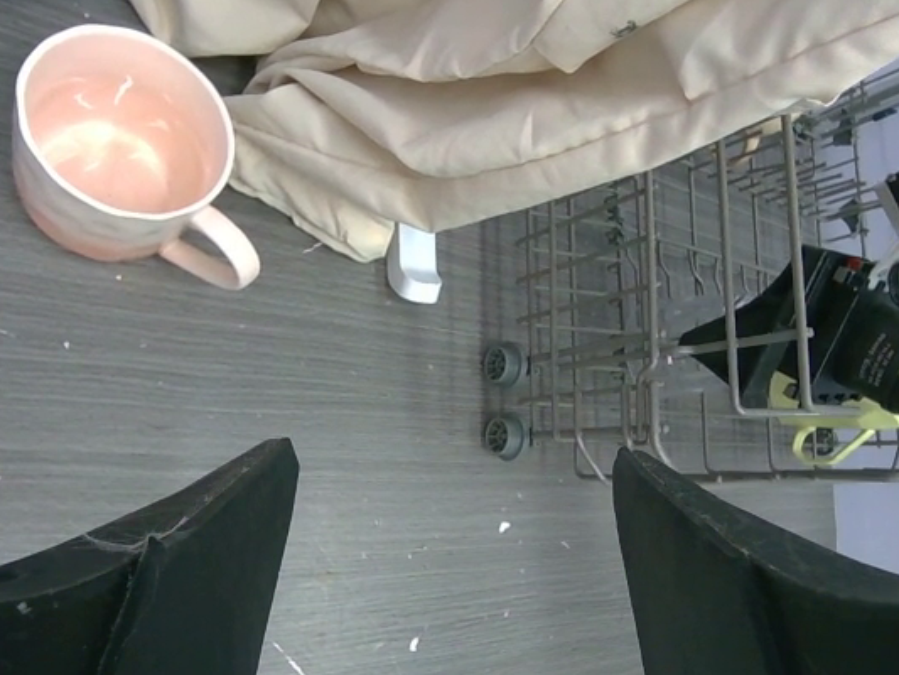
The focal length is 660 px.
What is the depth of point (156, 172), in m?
0.366
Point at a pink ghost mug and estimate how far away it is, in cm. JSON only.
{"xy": [122, 134], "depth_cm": 35.5}
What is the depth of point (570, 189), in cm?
27.3
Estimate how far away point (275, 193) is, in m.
0.395
